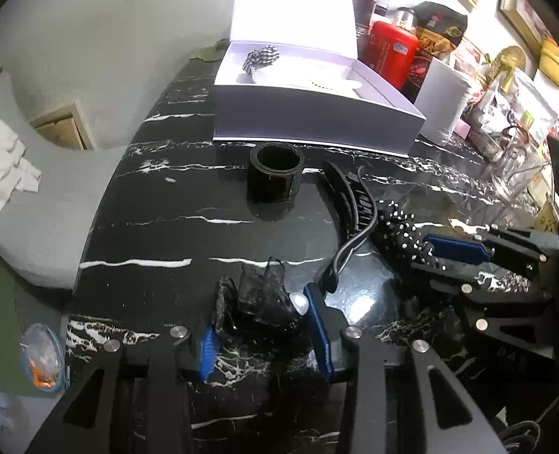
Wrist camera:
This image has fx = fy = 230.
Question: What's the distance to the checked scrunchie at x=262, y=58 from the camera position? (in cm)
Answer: 24.2 cm.

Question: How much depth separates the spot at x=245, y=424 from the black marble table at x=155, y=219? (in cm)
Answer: 6.1 cm.

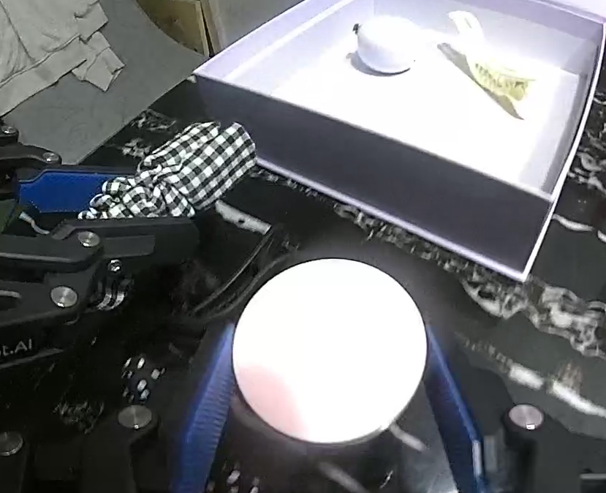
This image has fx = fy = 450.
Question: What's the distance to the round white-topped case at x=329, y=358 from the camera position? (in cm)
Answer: 10.8 cm.

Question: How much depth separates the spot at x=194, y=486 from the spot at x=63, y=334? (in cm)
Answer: 2.1 cm.

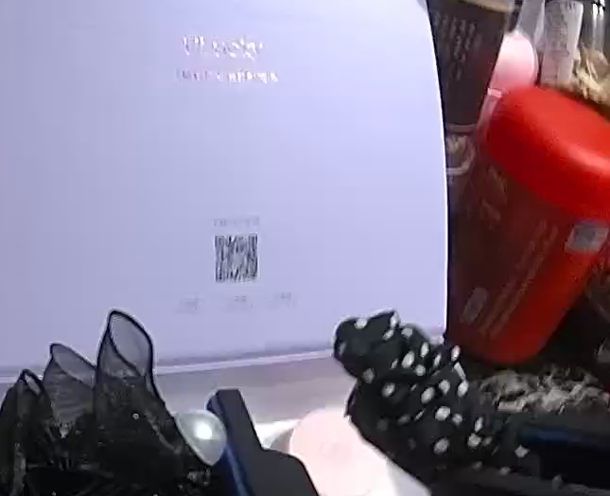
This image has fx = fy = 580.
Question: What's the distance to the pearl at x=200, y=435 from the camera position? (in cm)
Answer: 9.7 cm.

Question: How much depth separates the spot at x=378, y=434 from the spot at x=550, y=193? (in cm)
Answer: 14.9 cm.

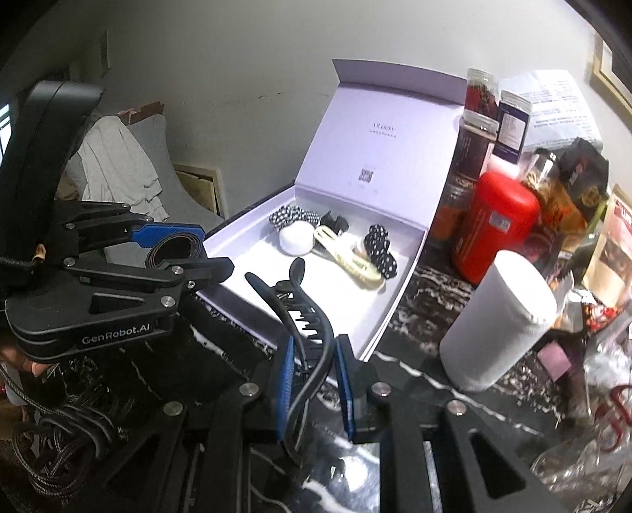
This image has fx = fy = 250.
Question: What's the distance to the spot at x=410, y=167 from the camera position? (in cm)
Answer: 32.6 cm.

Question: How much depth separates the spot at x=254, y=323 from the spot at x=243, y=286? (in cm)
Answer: 6.5 cm.

